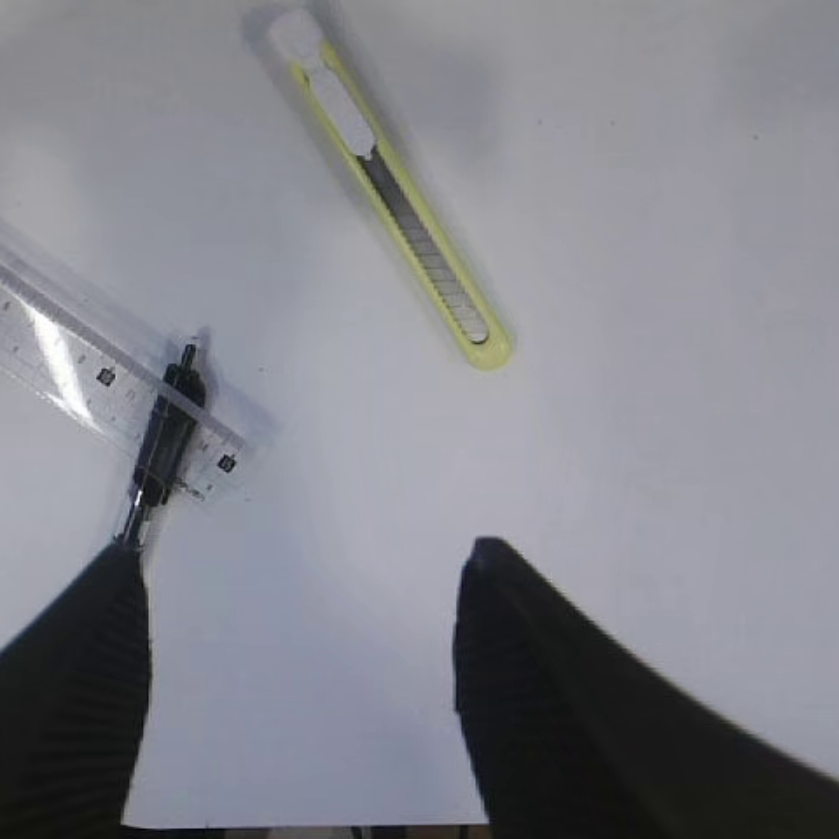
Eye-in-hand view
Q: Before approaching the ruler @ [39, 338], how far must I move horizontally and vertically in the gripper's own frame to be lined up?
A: 82mm to the left and 31mm down
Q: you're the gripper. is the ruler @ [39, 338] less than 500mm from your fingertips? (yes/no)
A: yes
